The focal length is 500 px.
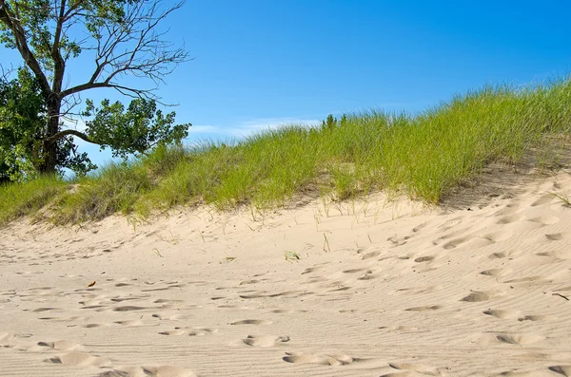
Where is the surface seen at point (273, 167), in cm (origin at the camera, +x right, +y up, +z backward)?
(-20, 36, -860)

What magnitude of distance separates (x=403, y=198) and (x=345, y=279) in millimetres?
2400

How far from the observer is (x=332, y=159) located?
8.39m

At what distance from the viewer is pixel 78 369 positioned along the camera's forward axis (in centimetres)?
238

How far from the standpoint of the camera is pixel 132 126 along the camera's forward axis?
535 inches

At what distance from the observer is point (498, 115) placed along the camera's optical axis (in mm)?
7816

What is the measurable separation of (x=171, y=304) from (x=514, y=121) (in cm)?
587

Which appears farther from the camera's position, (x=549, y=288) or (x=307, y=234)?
(x=307, y=234)

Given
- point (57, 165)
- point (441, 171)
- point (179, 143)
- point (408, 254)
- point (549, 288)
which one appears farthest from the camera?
point (57, 165)

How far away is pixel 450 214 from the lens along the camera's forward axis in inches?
239

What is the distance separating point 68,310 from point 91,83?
12.9 m

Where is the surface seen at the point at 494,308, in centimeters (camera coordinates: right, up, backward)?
(140, -80, -336)

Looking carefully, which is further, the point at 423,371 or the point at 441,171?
the point at 441,171

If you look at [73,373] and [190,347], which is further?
[190,347]

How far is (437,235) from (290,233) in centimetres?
211

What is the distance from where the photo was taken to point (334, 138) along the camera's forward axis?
8812 millimetres

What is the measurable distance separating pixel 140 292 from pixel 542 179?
525 cm

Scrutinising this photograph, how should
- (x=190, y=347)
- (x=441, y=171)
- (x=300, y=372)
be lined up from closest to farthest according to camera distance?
(x=300, y=372) < (x=190, y=347) < (x=441, y=171)

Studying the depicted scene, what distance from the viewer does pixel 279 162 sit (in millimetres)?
8602

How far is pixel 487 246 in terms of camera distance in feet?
15.5

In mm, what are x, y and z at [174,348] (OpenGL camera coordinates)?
(-599, -864, -2721)

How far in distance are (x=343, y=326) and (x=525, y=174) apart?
4853 mm

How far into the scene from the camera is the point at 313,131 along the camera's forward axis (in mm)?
9750
